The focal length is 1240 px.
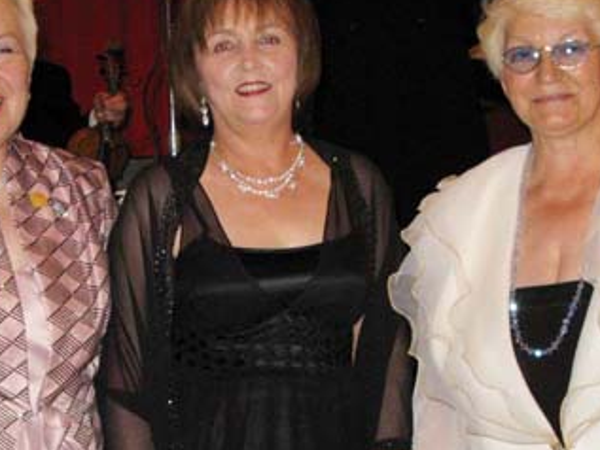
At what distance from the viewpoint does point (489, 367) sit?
186 centimetres

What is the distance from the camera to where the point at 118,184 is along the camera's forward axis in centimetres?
398

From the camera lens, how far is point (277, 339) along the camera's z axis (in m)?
2.04

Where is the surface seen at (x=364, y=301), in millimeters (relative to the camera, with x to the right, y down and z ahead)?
(110, 131, 2121)

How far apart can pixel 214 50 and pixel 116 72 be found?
5.99 ft

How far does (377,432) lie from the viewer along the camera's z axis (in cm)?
212

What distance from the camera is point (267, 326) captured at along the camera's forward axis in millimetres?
2037

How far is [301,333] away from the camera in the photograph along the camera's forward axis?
205 centimetres

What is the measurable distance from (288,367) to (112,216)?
15.5 inches

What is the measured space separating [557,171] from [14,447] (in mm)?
950

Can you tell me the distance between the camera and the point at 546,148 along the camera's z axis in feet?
6.55

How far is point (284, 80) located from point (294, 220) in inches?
9.3

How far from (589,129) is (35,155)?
893mm

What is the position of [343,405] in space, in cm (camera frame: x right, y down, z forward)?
(7, 31, 210)

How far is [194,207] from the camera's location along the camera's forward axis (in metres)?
2.08

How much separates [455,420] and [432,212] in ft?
1.15

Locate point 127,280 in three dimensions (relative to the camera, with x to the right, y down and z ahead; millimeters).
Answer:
(-280, 91, 2019)

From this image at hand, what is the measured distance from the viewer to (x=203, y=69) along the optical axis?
83.7 inches
